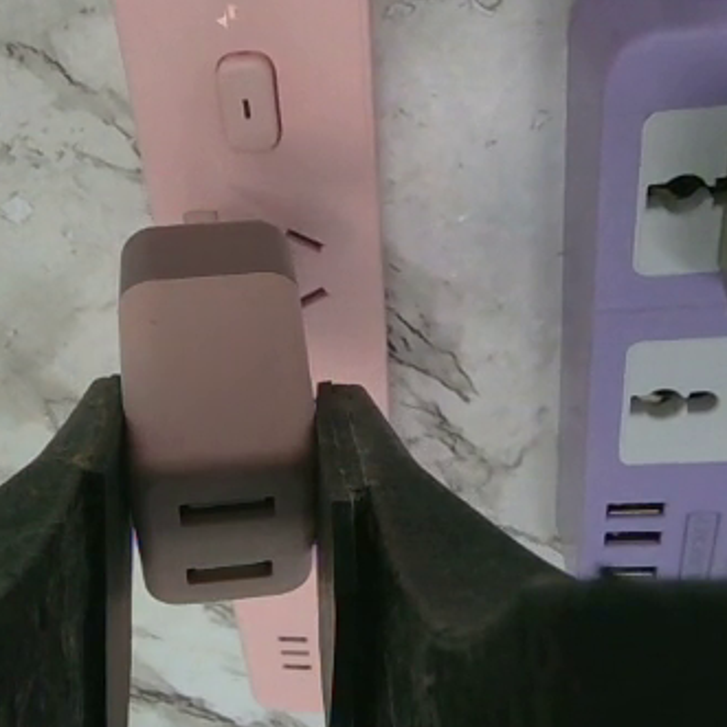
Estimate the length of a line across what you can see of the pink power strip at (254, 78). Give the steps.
Real size ≈ 4.3 cm
Opposite edges: (127, 85), (371, 72)
Size in the image = sqrt((371 - 127)^2 + (85 - 72)^2) = 244 px
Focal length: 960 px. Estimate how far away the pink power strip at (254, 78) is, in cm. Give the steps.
Distance = focal length * real size / size in the image = 960 * 4.3 / 244 = 16.9 cm
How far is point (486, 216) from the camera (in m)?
0.209
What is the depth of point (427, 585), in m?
0.070
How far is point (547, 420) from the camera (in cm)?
24.1
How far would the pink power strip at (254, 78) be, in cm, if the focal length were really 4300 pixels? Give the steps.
Distance = focal length * real size / size in the image = 4300 * 4.3 / 244 = 75.8 cm
